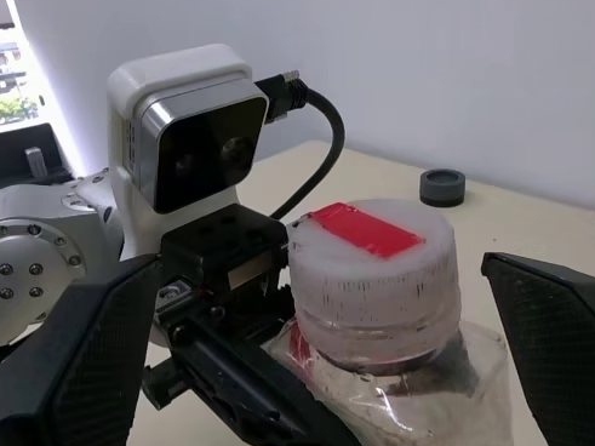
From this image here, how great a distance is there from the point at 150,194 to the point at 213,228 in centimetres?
3.3

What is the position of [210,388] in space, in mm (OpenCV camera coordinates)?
(-26, 49, 138)

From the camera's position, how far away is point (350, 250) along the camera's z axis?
4.31 inches

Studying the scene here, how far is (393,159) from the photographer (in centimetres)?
80.8

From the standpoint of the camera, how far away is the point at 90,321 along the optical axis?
0.221ft

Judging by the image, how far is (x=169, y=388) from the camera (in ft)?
0.539

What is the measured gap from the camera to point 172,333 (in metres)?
0.155

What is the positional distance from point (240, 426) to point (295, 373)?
20 millimetres

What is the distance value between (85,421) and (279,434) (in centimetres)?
6.3

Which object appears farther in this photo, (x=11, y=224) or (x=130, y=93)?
(x=11, y=224)

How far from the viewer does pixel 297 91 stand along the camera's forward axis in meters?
0.195

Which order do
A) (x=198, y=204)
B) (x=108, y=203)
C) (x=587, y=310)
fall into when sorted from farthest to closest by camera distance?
(x=108, y=203), (x=198, y=204), (x=587, y=310)

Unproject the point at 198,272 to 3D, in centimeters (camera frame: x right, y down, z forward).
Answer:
(-3.5, 1.7, 16.4)

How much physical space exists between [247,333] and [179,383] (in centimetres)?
2.9

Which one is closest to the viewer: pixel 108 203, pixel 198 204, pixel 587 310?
pixel 587 310

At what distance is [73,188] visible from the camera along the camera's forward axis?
0.800 ft

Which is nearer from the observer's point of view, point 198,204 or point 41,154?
point 198,204

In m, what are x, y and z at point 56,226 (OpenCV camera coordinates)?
(-0.115, 0.002, 0.221)

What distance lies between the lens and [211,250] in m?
0.170

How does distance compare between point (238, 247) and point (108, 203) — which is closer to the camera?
point (238, 247)

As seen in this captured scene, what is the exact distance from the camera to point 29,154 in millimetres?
1473

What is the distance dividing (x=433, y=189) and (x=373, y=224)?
0.576 m
